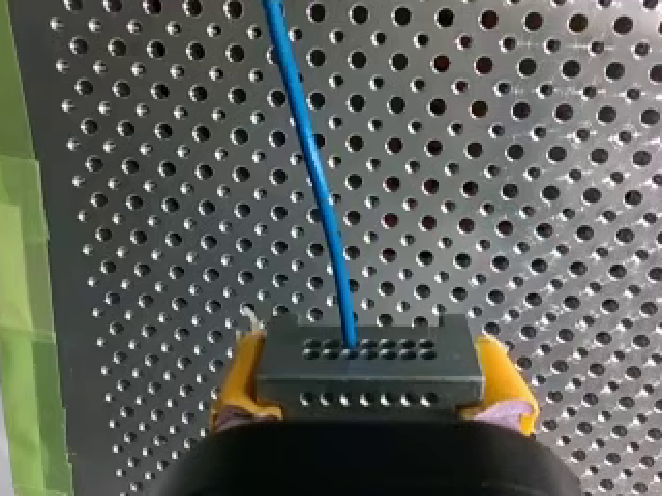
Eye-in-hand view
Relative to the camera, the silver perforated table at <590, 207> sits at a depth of 31.3 cm.
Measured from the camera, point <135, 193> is 34.7 cm away.
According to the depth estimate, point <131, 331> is 38.0 cm from the camera.
